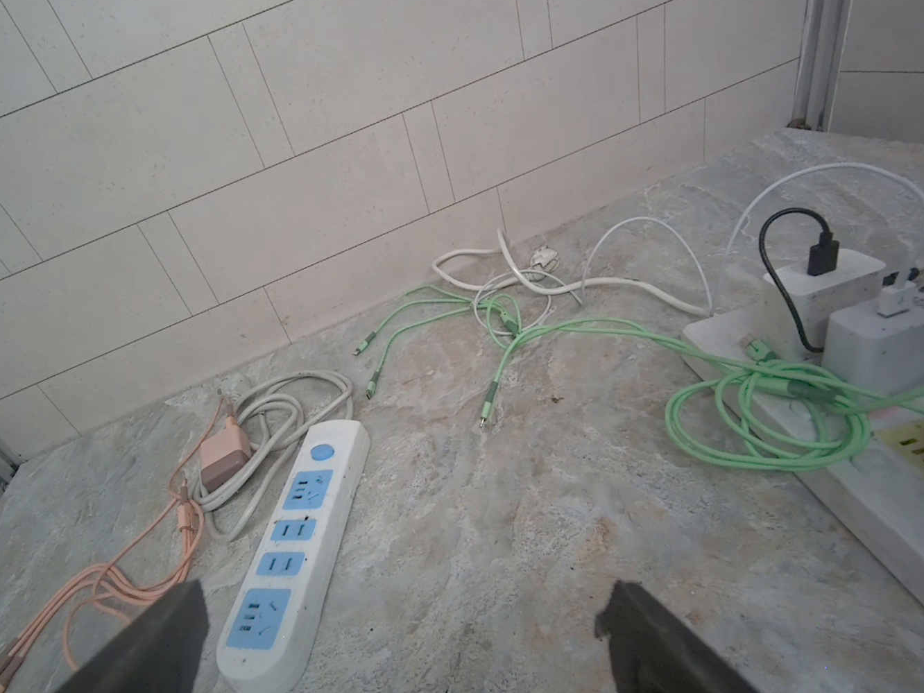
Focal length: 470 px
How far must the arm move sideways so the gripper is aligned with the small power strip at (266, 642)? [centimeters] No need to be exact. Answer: 8 centimeters left.
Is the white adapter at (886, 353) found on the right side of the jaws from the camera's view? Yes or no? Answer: Yes.
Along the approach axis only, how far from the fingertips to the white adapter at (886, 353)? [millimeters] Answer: 161 millimeters.
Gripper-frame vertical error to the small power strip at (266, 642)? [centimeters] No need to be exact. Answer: 19 centimeters down.
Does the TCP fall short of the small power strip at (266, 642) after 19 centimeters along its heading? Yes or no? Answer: No.
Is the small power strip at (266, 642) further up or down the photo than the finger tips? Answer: Down.
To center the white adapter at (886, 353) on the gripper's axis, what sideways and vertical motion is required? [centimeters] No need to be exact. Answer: 26 centimeters right and 4 centimeters down.
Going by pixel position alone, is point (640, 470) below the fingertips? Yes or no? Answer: No.
